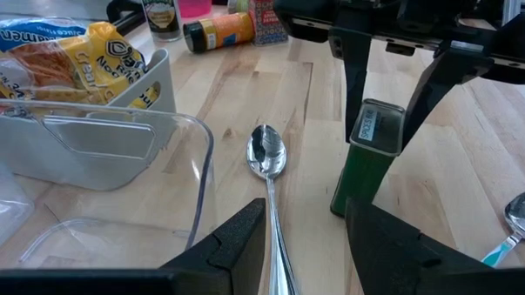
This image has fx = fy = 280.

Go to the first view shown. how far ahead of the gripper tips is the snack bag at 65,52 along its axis 13.2 cm
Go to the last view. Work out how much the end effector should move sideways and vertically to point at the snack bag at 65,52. 17.6 cm left / 5.9 cm up
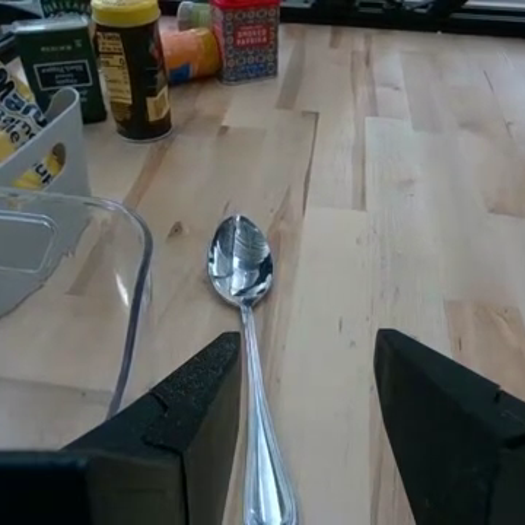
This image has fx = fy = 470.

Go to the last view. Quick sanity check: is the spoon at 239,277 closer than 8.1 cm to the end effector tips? No
